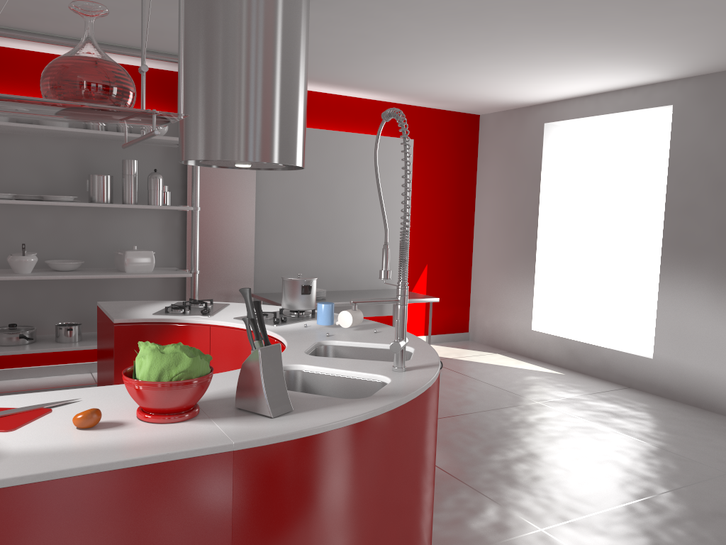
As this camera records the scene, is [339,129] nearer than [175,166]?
No

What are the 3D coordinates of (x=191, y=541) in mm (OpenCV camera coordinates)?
(-392, 616, 1440)

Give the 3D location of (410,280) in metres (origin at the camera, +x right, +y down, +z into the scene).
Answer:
(0.52, 0.09, 6.91)

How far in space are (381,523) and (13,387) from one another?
4070 millimetres

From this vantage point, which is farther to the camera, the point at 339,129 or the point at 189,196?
the point at 339,129

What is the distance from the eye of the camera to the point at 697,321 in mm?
4962

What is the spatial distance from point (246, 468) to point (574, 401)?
4081 millimetres

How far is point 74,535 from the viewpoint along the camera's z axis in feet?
4.30

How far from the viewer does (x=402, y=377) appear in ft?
6.96

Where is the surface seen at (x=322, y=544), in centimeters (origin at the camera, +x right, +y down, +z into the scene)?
(-11, 71, 165)

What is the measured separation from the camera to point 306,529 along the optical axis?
1.61m

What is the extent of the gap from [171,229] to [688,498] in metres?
4.16

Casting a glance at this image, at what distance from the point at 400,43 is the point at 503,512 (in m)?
3.04

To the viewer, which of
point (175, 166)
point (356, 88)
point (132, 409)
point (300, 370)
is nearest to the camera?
point (132, 409)

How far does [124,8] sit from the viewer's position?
3.79m

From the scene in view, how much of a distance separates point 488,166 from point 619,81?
200 centimetres

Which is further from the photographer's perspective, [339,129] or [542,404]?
[339,129]

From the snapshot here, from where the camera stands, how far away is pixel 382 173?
6252 millimetres

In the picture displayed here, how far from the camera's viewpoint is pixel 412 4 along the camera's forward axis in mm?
3520

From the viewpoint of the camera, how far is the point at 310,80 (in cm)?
564

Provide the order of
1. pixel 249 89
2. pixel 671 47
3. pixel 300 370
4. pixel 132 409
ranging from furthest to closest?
pixel 671 47, pixel 249 89, pixel 300 370, pixel 132 409

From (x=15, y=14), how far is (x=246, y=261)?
8.18 ft

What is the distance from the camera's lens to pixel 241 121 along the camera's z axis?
2940 millimetres
